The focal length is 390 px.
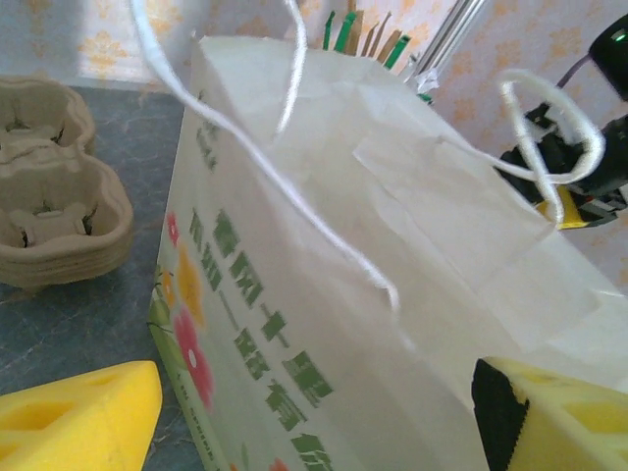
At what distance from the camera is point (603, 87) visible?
611 millimetres

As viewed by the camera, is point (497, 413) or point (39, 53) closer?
point (497, 413)

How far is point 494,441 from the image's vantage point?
0.272 feet

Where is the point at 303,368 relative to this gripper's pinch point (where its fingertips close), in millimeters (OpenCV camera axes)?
(-3, 12, 42)

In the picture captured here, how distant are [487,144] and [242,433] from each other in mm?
755

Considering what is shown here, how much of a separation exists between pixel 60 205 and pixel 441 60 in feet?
2.54

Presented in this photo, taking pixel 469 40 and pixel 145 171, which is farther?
pixel 469 40

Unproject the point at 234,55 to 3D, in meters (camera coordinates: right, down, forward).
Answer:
(-0.033, -0.079, 0.167)

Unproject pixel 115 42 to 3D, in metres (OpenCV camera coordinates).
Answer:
(-0.263, -0.263, 0.519)

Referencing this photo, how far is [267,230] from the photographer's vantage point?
0.13 m

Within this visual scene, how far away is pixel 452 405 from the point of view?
0.10 metres

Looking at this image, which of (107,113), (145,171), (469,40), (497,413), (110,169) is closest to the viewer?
(497,413)

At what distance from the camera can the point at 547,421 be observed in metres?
0.06

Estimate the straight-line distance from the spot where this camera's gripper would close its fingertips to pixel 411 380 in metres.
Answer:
0.03

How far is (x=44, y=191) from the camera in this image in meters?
0.32

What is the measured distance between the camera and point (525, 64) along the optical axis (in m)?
0.70

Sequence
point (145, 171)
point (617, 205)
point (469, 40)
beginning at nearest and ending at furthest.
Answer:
1. point (617, 205)
2. point (145, 171)
3. point (469, 40)

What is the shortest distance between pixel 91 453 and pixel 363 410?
75 mm

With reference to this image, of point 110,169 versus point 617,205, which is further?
point 617,205

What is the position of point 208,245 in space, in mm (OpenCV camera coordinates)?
(-48, 4, 182)

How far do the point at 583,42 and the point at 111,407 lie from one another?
0.81 meters

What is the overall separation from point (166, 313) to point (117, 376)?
209mm

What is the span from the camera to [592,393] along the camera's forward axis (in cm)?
7.1

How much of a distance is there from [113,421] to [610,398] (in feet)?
0.31

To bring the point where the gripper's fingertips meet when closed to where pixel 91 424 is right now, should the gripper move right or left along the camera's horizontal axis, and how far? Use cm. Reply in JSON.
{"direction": "left", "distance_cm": 4.0}

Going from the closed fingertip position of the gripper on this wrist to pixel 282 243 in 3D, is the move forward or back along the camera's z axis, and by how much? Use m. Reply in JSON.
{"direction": "forward", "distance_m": 0.034}

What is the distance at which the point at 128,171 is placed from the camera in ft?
1.48
